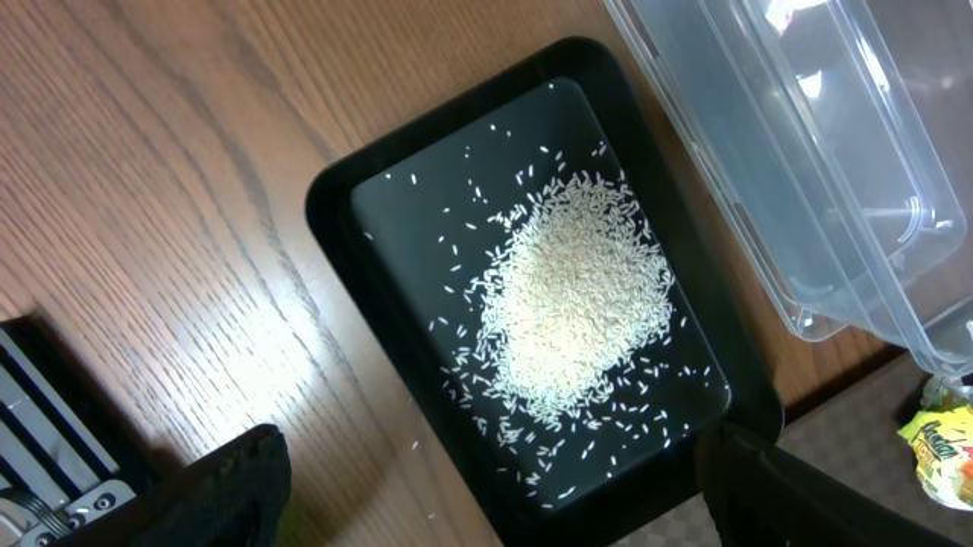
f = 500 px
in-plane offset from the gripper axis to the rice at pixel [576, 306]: 55 mm right, 83 mm down.
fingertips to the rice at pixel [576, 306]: 225 mm.
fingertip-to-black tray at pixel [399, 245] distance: 216 mm.
